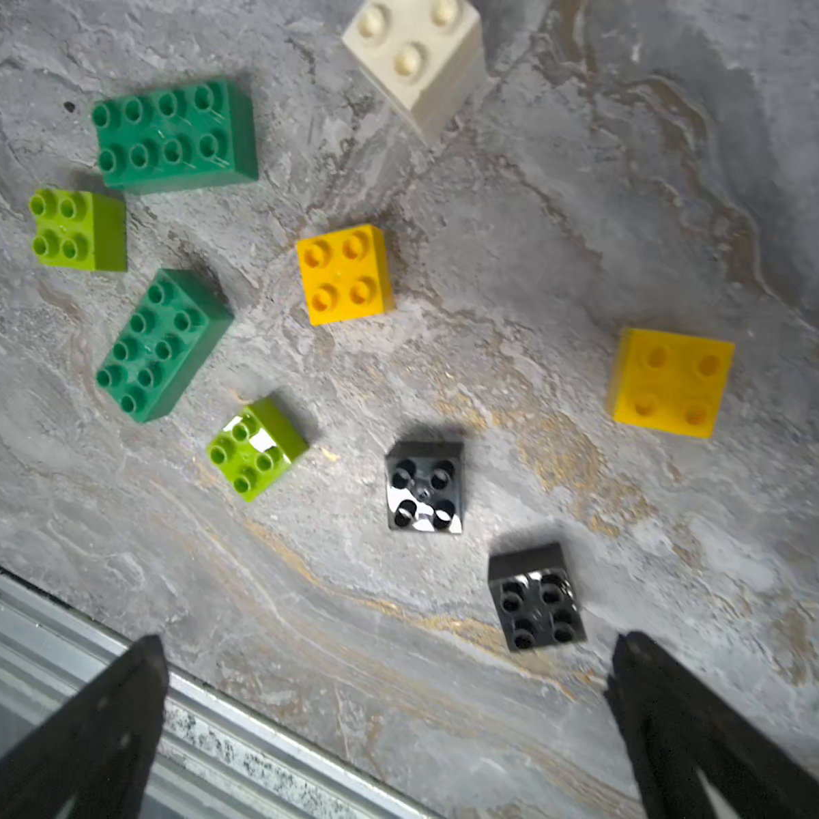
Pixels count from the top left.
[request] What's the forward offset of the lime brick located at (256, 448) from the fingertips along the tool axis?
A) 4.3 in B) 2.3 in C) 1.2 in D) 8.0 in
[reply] A
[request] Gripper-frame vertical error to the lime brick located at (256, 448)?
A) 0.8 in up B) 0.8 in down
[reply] B
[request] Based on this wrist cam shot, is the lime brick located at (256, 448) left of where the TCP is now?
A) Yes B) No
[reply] A
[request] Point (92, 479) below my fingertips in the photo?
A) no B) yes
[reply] A
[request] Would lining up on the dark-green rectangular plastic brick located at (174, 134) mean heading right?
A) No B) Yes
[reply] A
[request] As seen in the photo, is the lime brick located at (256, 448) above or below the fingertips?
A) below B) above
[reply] B
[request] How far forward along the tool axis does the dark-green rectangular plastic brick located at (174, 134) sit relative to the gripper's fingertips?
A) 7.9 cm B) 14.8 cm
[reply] B
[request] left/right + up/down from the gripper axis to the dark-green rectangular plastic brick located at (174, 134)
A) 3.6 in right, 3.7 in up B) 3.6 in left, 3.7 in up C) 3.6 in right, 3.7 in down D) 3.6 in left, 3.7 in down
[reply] B
